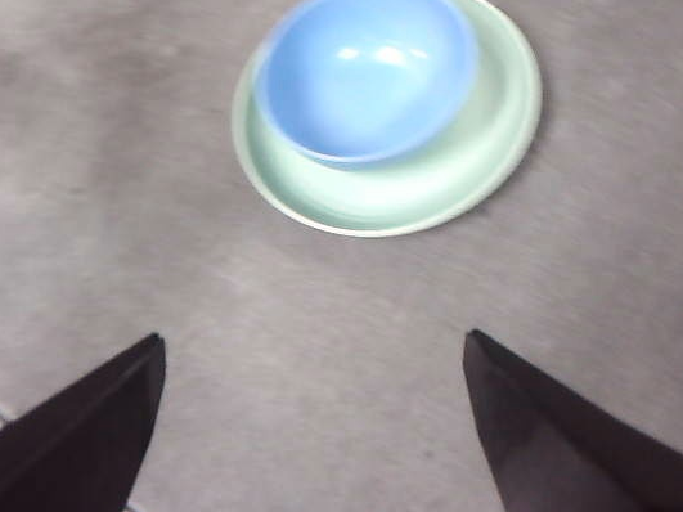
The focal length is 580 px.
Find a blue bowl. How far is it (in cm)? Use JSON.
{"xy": [368, 68], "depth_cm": 43.4}
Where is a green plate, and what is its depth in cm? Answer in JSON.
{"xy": [413, 193], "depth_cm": 38.4}
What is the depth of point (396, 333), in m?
0.353
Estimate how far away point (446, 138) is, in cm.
39.5
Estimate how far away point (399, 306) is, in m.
0.359
